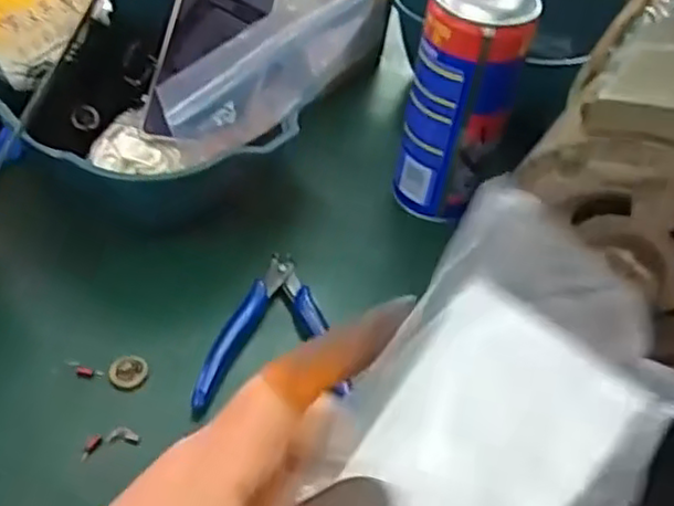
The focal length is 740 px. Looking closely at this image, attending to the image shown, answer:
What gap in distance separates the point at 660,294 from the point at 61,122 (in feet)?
1.293

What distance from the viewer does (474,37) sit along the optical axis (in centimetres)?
43.0

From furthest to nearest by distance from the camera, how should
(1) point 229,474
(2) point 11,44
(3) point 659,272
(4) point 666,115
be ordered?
(2) point 11,44 → (3) point 659,272 → (4) point 666,115 → (1) point 229,474

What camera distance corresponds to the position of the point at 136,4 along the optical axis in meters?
0.544

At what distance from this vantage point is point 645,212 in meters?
0.330

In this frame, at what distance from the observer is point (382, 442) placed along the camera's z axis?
0.253 meters

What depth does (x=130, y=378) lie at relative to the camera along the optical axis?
411 millimetres

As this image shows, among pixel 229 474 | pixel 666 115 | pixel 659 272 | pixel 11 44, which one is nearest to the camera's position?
pixel 229 474

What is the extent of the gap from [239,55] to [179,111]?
0.161 feet

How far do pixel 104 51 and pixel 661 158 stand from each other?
0.368 meters

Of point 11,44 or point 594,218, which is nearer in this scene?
point 594,218

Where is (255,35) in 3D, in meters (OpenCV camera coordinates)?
(-0.047, -0.126, 0.419)

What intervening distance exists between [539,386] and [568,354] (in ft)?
0.046

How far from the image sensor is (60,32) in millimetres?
500

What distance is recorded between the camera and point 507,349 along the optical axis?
24.6 centimetres

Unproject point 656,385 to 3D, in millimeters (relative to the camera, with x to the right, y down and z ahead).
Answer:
(98, 41, 238)

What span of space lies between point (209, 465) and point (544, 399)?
0.110 m

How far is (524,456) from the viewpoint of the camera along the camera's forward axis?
25.0cm

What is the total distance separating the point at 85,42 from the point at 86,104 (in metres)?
0.044

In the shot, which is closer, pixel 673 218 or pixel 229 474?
pixel 229 474

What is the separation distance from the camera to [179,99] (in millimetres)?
398

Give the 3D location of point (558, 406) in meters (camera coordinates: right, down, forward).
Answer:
(0.071, 0.049, 0.246)

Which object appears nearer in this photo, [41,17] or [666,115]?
[666,115]
